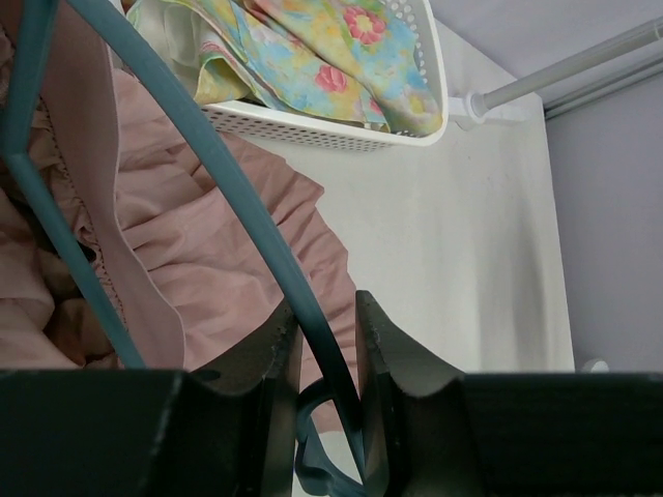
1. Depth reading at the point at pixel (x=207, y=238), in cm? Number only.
29.5
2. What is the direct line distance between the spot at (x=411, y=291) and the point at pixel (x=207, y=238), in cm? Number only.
28.9
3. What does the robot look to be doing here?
It seems to be handling a clothes hanger with a pink garment.
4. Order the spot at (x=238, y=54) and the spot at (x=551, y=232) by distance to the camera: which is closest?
spot at (x=238, y=54)
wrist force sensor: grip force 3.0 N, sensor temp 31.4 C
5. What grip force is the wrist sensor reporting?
It's reporting a grip force of 3.0 N.
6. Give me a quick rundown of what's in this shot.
A dark two-jaw gripper is at a blue-grey plastic hanger, with pink fabric on the left, a white basket holding floral cloth at the top, and a white surface beneath.
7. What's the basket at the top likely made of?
It looks like white plastic.
